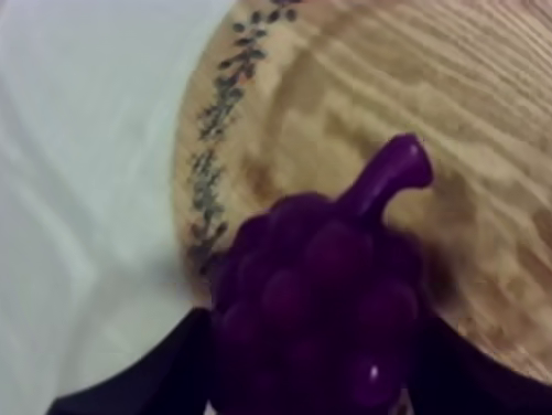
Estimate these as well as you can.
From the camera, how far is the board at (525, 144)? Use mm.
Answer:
Approximately 208 millimeters.
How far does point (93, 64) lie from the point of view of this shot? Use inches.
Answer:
Point (93, 64) sits about 11.7 inches away.
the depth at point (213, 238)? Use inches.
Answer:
Depth: 10.4 inches.
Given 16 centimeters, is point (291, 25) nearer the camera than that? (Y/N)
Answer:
N.
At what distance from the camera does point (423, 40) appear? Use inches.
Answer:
About 8.8 inches from the camera.
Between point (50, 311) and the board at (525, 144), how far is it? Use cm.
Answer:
About 37.4 centimeters.
